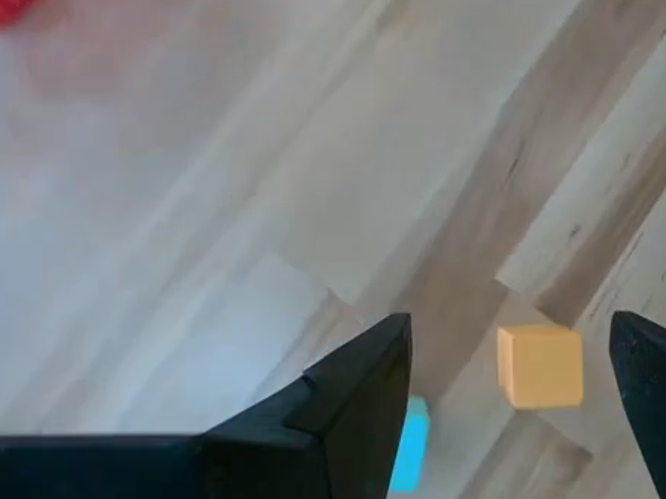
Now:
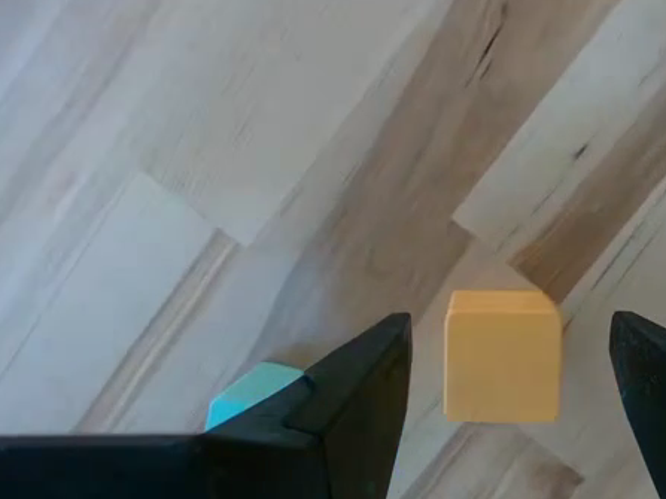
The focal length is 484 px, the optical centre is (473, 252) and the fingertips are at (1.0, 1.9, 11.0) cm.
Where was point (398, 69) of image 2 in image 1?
[455, 181]
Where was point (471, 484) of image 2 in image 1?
[517, 466]
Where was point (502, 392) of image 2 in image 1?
[551, 385]
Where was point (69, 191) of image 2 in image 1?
[220, 270]
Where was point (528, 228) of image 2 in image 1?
[545, 282]
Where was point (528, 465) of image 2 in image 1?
[555, 448]
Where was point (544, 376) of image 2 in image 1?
[575, 372]
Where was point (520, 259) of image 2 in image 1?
[541, 303]
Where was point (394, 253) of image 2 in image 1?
[457, 303]
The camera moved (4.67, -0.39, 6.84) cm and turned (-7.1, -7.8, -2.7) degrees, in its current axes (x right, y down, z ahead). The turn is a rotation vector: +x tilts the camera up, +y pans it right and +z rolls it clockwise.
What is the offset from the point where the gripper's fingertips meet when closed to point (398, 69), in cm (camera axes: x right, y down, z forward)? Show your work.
Same point in image 1: (455, 181)
Lens distortion: small
Without the rotation = (455, 181) rotated by (7.1, 7.8, 2.7) degrees = (526, 118)
Disparity in x = 526 - 398 = 128 px
Pixels from centre = 526 - 473 = 53 px
Depth = (focal length * move right - pixels from centre * move ahead) / disparity = (484 * 4.67 - 53 * 6.84) / 128 = (2260.28 - 362.52) / 128 = 1897.76 / 128 = 14.8 cm
Right of the camera = (x - centre x) * depth / focal length = (398 - 473) * 14.8 / 484 = -2.3 cm
Down from the camera = (y - centre y) * depth / focal length = (69 - 252) * 14.8 / 484 = -5.6 cm
From the fingertips = (right, down, depth) - fingertips = (-2.3, -5.6, 14.8) - (1.0, 1.9, 11.0) = (-3.3, -7.5, 3.8) cm
Between the fingers? no
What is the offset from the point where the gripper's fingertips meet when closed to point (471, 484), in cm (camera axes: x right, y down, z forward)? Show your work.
Same point in image 1: (517, 466)
Lens distortion: small
Without the rotation = (517, 466) rotated by (7.1, 7.8, 2.7) degrees = (573, 404)
Disparity in x = 573 - 471 = 102 px
Pixels from centre = 573 - 473 = 100 px
Depth = (focal length * move right - pixels from centre * move ahead) / disparity = (484 * 4.67 - 100 * 6.84) / 102 = (2260.28 - 684) / 102 = 1576.28 / 102 = 15.5 cm
Right of the camera = (x - centre x) * depth / focal length = (471 - 473) * 15.5 / 484 = -0.1 cm
Down from the camera = (y - centre y) * depth / focal length = (484 - 252) * 15.5 / 484 = 7.4 cm
From the fingertips = (right, down, depth) - fingertips = (-0.1, 7.4, 15.5) - (1.0, 1.9, 11.0) = (-1.1, 5.5, 4.5) cm
Between the fingers? no
